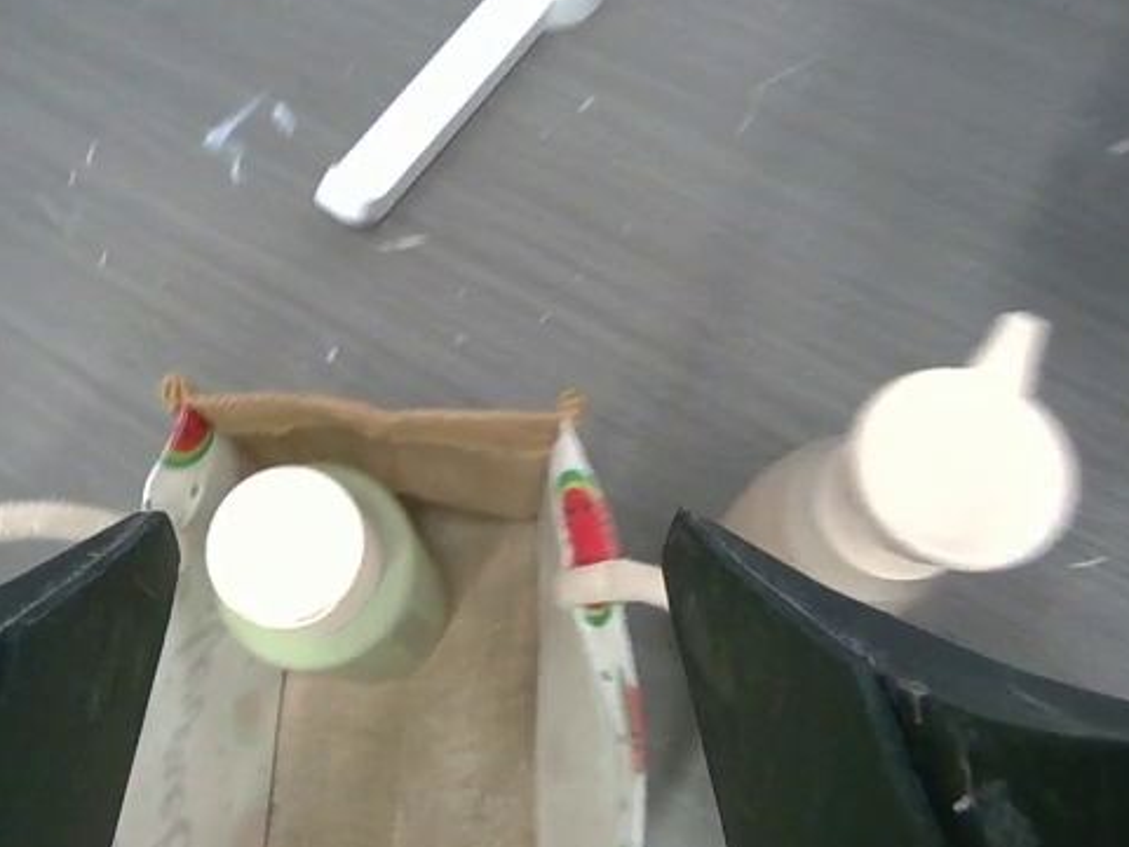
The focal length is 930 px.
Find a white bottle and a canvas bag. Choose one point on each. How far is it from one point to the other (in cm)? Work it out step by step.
White bottle: at (951, 472), depth ≈ 20.9 cm
Canvas bag: at (435, 822), depth ≈ 38.6 cm
Offset across the image ≈ 19.5 cm
Depth offset = 38.6 - 20.9 = 17.7 cm
Distance = √(offset across the image² + depth offset²) = √(19.5² + 17.7²) = 26.3 cm
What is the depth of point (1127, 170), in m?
0.441
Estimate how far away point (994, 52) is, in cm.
46.7
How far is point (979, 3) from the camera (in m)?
0.476
